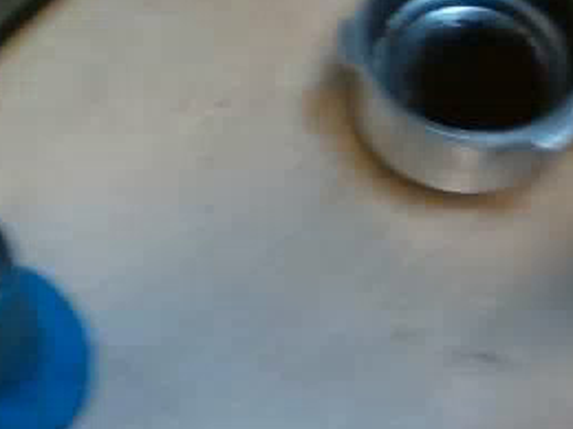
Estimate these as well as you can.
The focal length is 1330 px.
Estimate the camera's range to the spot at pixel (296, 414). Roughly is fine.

13 in

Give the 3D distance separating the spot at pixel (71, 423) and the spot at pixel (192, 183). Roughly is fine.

3 in

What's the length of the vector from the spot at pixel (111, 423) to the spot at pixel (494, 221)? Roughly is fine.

4 in

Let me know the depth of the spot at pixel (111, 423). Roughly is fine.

13 in

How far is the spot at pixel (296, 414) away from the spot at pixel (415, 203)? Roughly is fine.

3 in

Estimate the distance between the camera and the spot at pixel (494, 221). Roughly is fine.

14 in

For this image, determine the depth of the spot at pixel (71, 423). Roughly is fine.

13 in

